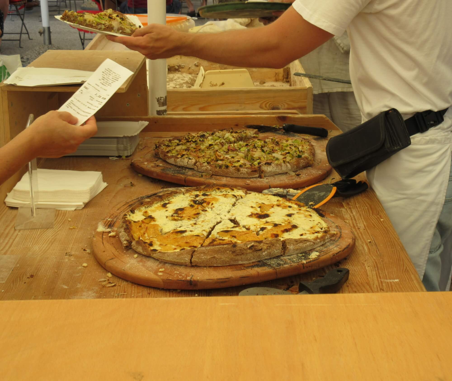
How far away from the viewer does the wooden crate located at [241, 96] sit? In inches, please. 89.9 inches.
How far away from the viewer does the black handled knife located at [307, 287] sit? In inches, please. 44.6 inches.
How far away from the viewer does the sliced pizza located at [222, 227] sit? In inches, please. 50.5 inches.
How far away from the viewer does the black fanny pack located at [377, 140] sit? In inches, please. 56.4 inches.
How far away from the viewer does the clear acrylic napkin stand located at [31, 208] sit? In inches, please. 54.5 inches.
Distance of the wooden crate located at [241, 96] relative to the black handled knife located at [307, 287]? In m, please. 1.231 meters.
